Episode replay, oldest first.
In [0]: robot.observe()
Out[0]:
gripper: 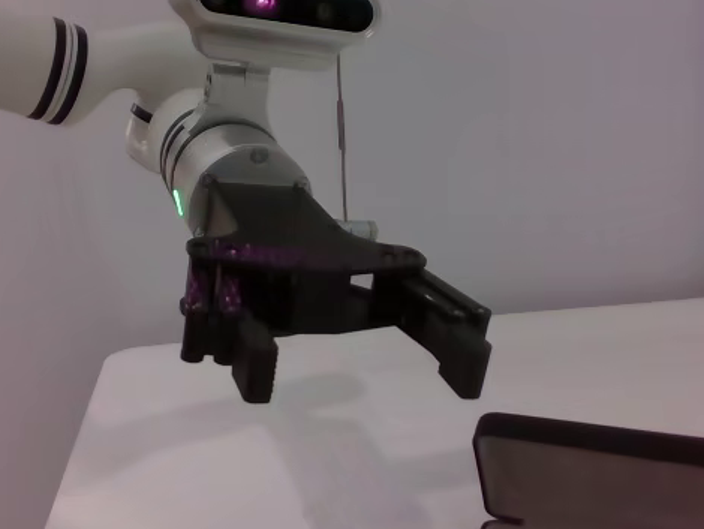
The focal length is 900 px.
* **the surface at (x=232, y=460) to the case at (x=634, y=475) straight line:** 0.252 m
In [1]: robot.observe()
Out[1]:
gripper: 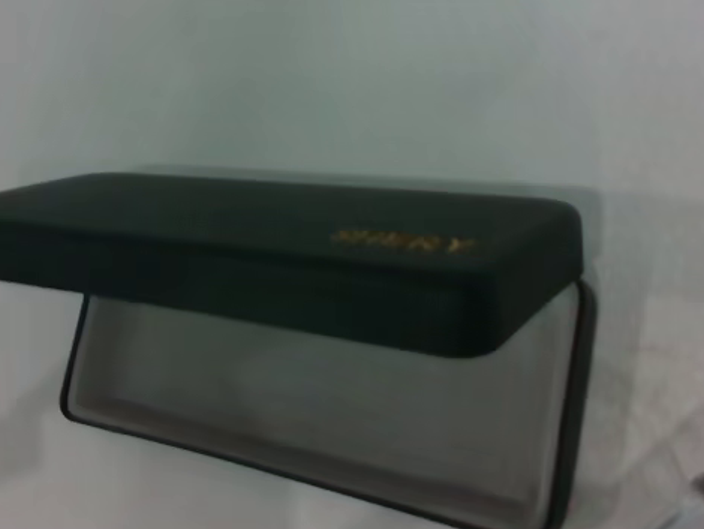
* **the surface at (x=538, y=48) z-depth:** 0.245 m
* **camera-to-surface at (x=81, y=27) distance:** 0.338 m
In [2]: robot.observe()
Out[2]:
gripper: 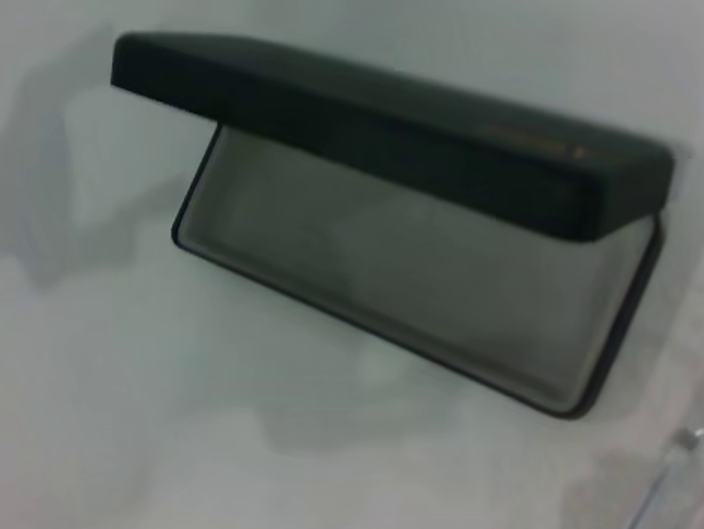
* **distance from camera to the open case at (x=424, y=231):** 0.301 m
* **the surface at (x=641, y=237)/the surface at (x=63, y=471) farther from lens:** The surface at (x=63, y=471)
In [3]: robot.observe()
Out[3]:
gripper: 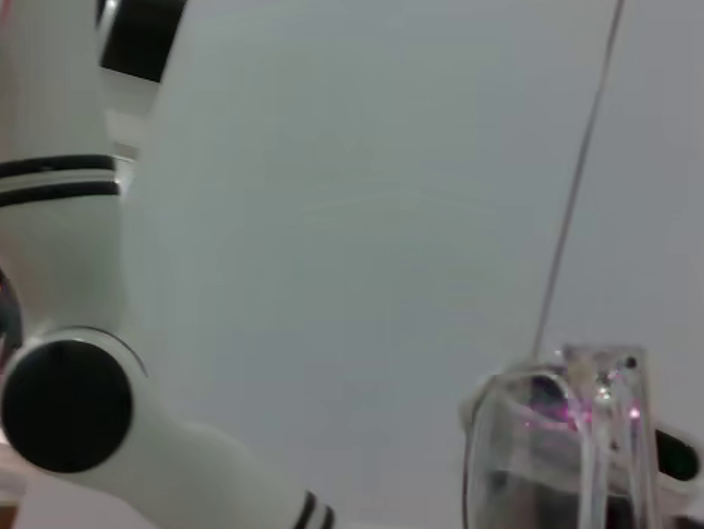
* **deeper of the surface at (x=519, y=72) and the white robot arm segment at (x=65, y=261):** The surface at (x=519, y=72)
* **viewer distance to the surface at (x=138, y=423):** 0.410 m
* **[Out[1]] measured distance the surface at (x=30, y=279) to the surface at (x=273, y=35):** 0.117 m
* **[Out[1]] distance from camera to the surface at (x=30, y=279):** 0.220 m
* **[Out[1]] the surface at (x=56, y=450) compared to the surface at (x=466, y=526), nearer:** The surface at (x=466, y=526)
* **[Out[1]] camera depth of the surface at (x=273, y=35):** 0.290 m
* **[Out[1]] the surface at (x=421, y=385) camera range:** 0.245 m
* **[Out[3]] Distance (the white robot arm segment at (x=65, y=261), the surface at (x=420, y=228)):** 0.418 m
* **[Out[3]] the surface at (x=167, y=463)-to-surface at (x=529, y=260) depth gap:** 0.359 m
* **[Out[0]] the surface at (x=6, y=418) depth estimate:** 0.849 m
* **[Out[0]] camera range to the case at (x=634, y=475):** 0.433 m
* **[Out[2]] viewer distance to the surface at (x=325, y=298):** 0.311 m
